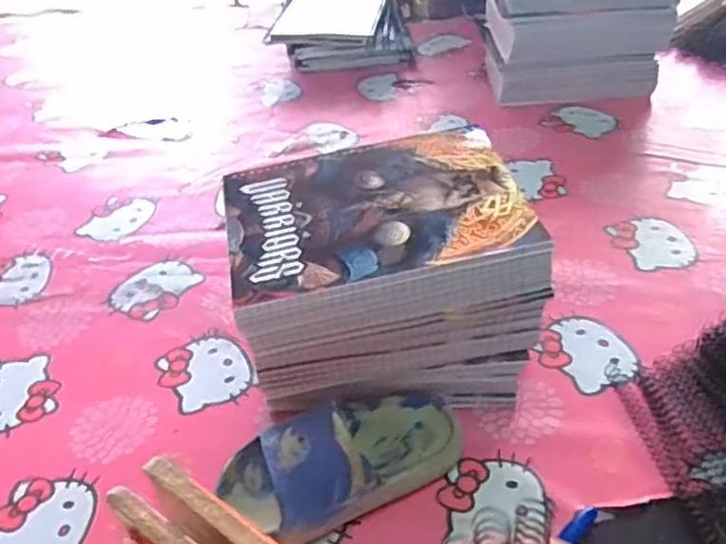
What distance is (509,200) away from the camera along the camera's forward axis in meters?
0.450

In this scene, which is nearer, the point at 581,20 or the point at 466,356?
the point at 466,356

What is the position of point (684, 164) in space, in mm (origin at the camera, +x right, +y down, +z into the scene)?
(366, -122, 759)

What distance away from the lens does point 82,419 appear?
0.554 metres

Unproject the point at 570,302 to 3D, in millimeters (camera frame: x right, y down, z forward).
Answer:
(188, 27, 610)

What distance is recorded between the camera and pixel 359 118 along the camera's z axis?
2.976 ft

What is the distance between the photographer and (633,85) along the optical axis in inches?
33.87

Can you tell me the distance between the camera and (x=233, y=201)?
485 mm

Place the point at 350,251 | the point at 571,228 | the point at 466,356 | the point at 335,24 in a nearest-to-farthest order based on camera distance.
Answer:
1. the point at 350,251
2. the point at 466,356
3. the point at 571,228
4. the point at 335,24

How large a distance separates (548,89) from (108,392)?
62.6 centimetres

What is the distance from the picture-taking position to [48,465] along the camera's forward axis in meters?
0.525

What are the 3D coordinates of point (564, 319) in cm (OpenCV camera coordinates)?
(17.8, 4.2, 59.3)

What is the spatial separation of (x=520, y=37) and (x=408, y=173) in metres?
0.428

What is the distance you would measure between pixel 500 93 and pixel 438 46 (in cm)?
20.9

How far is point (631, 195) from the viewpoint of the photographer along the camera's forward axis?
2.356 ft

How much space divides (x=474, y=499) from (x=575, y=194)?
385mm

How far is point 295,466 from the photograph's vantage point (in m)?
0.450

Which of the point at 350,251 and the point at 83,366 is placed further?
the point at 83,366

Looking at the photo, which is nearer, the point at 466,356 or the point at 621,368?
the point at 466,356

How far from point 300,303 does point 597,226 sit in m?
0.396

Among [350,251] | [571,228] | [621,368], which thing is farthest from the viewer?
[571,228]

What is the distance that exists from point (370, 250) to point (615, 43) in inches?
22.34

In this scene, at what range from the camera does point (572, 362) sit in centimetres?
55.4
